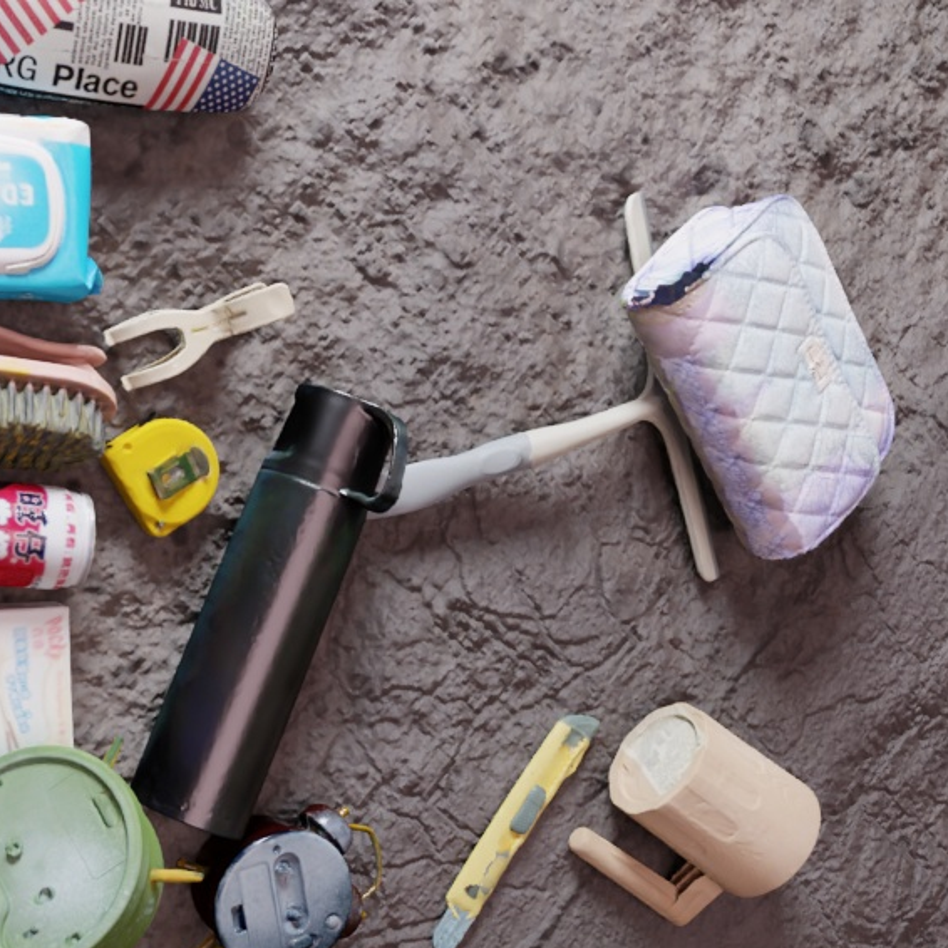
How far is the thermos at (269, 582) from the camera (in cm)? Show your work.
Edge pixels: (364, 401), (175, 821)
Physical span parallel to the image plane ≈ 24.6 cm
Span in the image = √((364 − 175)² + (821 − 401)²) = 461 px
Focal length ≈ 1540 px
Depth = focal length × physical span / span in the image = 1540 × 24.6 / 461 = 82.2 cm
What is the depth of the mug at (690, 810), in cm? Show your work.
Edge pixels: (619, 745), (798, 872)
Physical span parallel to the image plane ≈ 13.7 cm
Span in the image = √((798 − 619)² + (872 − 745)²) = 219 px
Depth = focal length × physical span / span in the image = 1540 × 13.7 / 219 = 96.3 cm
